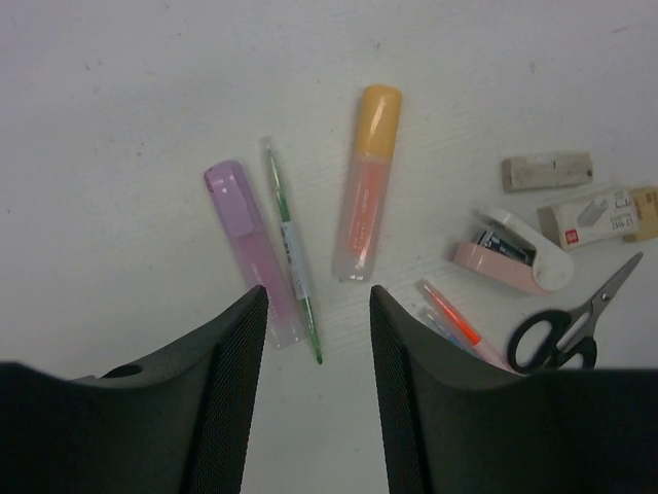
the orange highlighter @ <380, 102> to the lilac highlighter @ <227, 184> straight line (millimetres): 102
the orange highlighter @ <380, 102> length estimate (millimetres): 116
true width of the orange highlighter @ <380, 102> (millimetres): 24
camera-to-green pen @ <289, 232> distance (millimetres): 246
